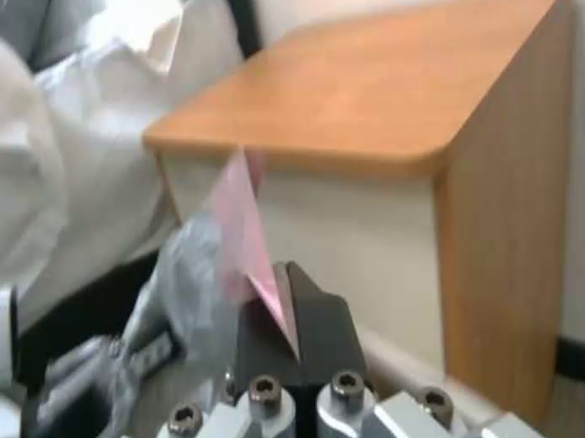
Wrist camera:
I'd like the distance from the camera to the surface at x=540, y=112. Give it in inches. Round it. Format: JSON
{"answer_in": 17}
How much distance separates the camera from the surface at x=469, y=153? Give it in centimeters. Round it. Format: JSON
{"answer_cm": 30}
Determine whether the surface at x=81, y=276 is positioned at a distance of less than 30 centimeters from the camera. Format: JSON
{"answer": false}
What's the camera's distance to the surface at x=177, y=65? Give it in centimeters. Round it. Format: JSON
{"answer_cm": 62}
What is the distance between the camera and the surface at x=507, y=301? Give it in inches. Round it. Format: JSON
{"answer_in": 16}
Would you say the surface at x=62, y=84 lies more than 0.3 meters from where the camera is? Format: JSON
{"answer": true}
